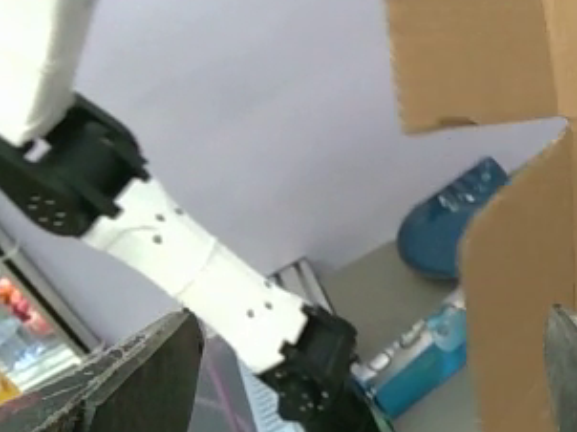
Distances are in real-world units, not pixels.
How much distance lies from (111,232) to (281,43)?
14.19 inches

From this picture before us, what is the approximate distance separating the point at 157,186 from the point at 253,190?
318 mm

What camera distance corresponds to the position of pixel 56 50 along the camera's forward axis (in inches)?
20.37

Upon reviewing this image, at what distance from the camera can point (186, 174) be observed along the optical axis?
36.67 inches

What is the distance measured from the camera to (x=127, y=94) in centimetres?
87.1

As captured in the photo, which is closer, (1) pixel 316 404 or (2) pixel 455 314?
(1) pixel 316 404

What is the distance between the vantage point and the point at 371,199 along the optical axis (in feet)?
3.283

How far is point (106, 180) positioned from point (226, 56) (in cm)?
31.1

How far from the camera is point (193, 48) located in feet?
2.833

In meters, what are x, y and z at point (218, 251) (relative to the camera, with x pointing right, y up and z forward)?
(-0.058, -0.030, 0.655)

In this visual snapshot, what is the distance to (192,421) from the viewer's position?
0.883m

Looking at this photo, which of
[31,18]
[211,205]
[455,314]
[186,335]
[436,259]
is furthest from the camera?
[211,205]

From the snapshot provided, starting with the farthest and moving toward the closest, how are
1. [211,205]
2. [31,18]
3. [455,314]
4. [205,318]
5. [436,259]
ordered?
[211,205]
[436,259]
[455,314]
[205,318]
[31,18]

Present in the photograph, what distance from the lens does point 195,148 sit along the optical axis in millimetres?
919

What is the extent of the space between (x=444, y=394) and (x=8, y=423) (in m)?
0.693

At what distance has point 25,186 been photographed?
1.967 feet

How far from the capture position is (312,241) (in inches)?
39.90

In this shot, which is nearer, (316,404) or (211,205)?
(316,404)

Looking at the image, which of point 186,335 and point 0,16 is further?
point 0,16

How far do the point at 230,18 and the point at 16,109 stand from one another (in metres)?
0.350

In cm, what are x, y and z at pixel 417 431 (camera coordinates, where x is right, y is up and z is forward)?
(12.7, -21.1, 72.3)

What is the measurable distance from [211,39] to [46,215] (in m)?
0.331

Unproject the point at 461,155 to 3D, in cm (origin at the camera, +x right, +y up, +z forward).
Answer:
(23.5, 8.2, 99.6)
